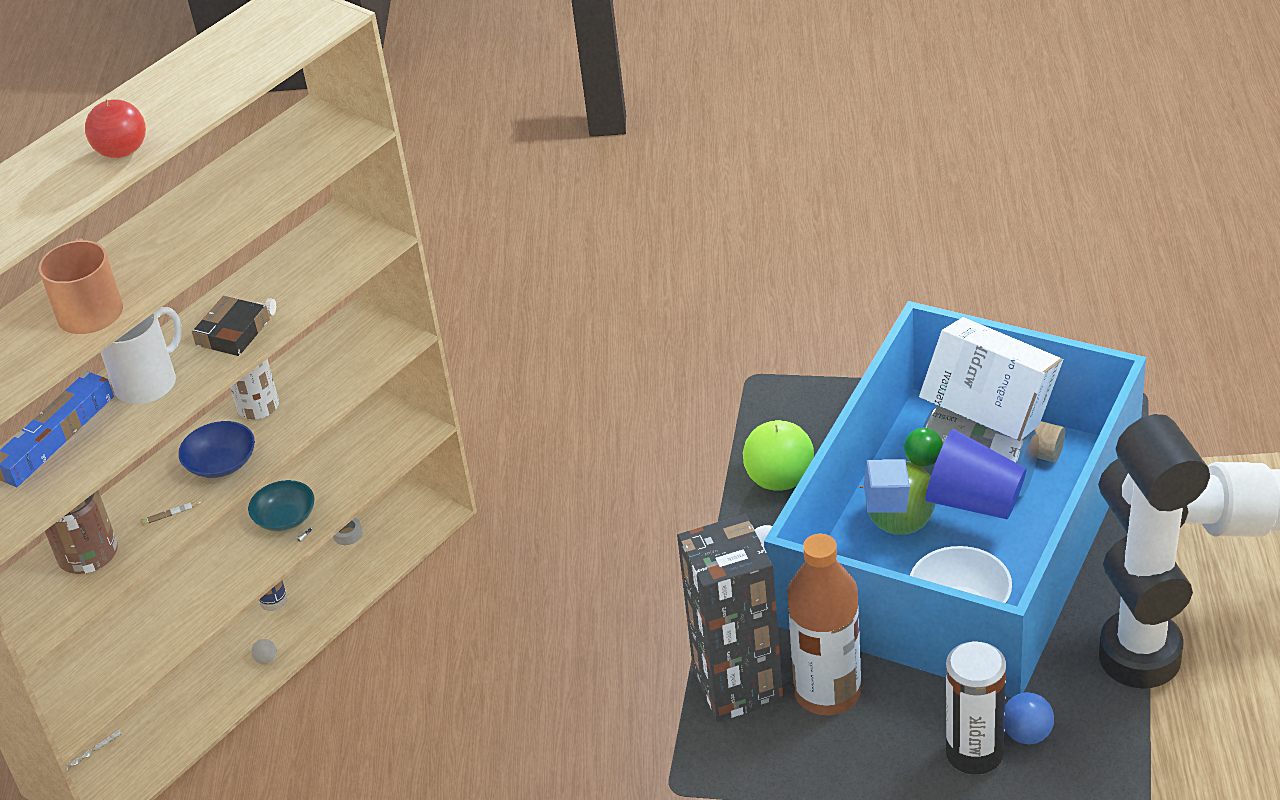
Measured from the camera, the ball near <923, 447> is 2.2 m away.
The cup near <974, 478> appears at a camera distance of 2.1 m.
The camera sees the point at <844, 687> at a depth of 2.1 m.
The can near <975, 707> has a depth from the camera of 1.9 m.
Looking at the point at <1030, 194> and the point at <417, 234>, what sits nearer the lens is the point at <417, 234>.
